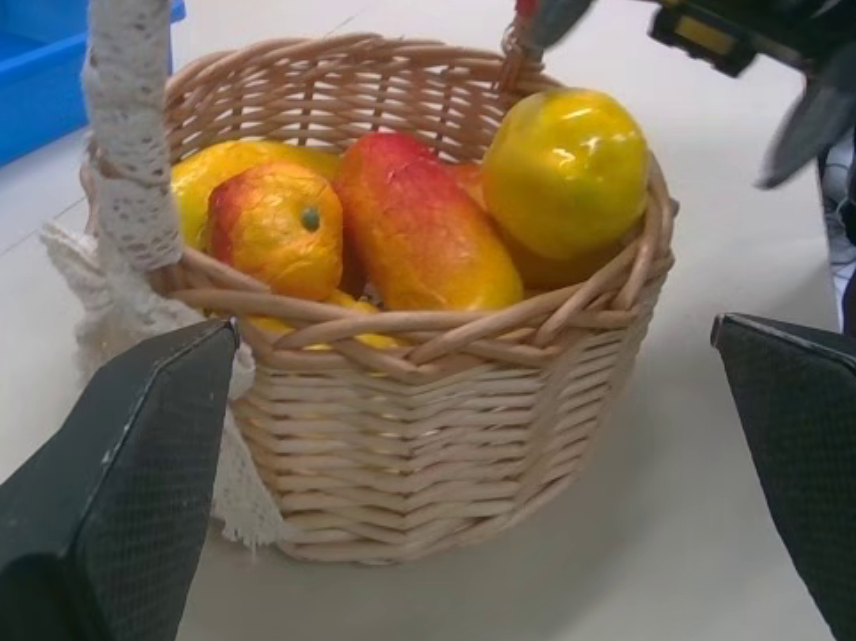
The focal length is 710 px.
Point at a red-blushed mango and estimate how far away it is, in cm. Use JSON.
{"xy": [423, 222], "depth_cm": 23.2}
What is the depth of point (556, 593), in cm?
22.2
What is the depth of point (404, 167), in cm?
25.0
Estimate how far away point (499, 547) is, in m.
0.23
